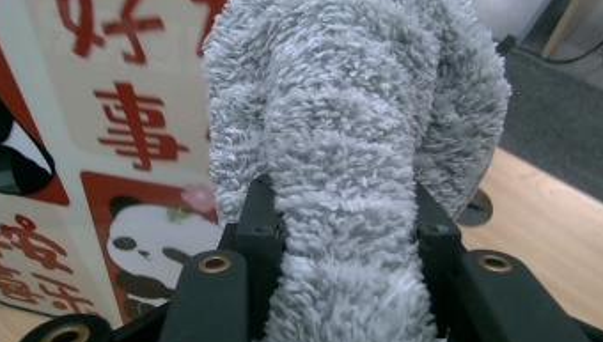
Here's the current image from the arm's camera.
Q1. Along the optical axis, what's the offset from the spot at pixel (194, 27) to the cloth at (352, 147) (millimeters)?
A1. -66

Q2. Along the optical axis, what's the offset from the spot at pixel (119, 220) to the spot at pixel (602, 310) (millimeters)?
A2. 84

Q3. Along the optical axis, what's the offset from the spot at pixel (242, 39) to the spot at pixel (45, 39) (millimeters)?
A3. 72

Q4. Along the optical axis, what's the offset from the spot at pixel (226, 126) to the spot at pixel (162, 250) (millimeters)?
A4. 135

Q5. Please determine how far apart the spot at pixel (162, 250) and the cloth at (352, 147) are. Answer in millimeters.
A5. 189

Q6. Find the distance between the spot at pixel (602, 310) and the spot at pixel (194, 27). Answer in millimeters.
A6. 373

